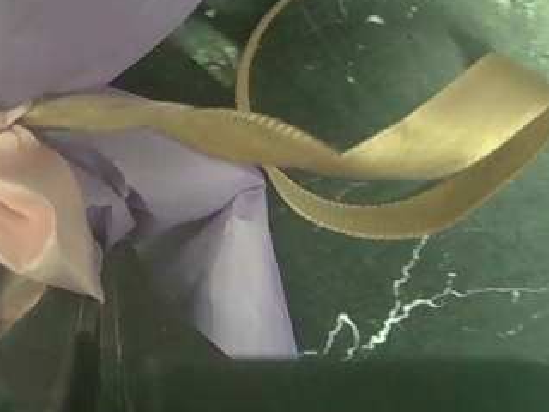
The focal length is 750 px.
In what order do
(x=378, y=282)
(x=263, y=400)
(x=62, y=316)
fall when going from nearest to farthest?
1. (x=263, y=400)
2. (x=62, y=316)
3. (x=378, y=282)

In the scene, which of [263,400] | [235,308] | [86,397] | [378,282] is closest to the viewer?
[263,400]

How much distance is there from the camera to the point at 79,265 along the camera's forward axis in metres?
0.105

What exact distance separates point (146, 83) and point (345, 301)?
59 mm

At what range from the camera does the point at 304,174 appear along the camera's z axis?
0.485 ft

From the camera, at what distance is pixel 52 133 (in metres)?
0.109

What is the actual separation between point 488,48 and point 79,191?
75 mm

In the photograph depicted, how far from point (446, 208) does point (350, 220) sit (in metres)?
0.017

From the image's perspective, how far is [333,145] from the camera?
14.6cm

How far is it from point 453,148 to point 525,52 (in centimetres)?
2.0

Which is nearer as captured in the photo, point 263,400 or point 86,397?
point 263,400

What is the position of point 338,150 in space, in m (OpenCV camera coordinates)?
(0.011, -0.011, 0.146)

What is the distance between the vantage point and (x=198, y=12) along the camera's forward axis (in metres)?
0.140

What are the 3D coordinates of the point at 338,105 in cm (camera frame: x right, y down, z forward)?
(1.1, -1.9, 14.3)

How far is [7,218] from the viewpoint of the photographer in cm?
10.2

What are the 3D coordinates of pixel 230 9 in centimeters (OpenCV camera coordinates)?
(-0.8, -3.7, 13.9)

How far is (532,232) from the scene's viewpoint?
14.8cm

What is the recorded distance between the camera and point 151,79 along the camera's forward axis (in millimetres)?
145

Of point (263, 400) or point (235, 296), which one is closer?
point (263, 400)

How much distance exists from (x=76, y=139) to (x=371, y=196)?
0.200ft

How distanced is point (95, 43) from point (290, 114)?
54 mm

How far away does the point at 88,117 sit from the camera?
110 mm

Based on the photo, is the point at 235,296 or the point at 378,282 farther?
the point at 378,282
